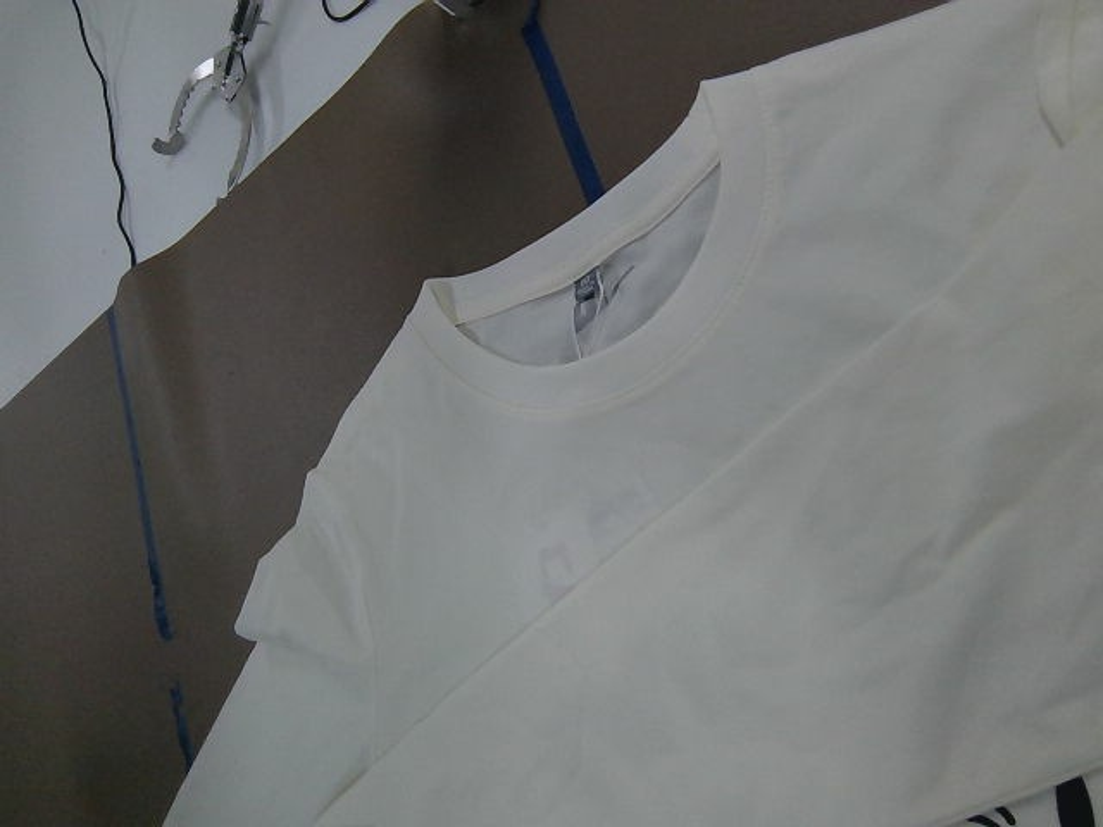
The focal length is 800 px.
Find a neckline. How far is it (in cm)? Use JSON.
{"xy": [721, 133], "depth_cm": 33.8}
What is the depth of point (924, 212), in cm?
29.0
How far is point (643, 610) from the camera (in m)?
0.34
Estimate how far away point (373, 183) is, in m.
0.45
